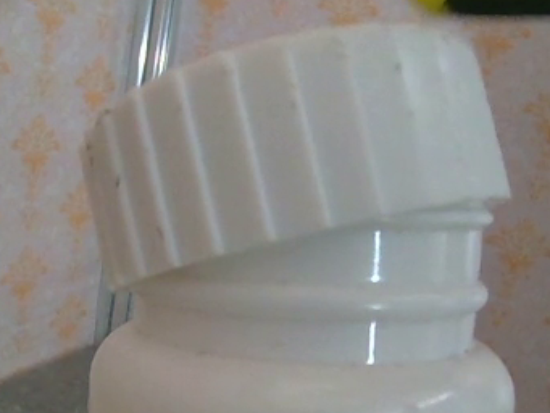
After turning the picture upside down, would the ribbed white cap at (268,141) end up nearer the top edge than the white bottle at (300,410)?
no

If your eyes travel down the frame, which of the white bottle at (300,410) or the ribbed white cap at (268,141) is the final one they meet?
the white bottle

